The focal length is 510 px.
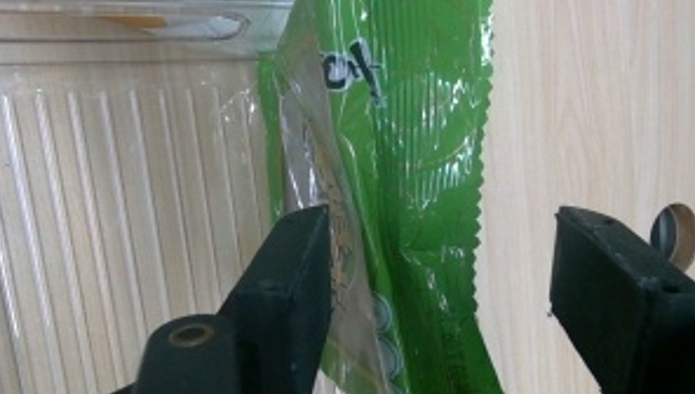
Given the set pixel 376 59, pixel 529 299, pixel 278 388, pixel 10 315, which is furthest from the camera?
pixel 529 299

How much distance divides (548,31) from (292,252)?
247mm

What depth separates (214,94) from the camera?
0.221 metres

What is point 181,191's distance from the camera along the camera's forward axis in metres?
0.218

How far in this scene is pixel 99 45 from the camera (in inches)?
8.13

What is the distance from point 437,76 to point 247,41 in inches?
5.54

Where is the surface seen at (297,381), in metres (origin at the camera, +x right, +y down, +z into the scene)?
(-0.007, 0.027, 0.074)

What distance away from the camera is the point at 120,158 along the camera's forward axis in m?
0.211

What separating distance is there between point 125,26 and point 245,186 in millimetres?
76

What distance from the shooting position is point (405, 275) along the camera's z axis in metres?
0.095

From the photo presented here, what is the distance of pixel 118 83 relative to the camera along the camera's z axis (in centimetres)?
20.9

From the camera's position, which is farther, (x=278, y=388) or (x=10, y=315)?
(x=10, y=315)

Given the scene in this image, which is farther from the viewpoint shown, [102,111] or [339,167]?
[102,111]

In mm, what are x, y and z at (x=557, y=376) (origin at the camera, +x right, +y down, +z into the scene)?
(124, 106, 288)

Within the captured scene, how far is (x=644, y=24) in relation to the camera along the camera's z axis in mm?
297

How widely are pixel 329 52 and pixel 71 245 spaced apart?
6.23 inches

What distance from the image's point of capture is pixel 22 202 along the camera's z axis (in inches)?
7.91
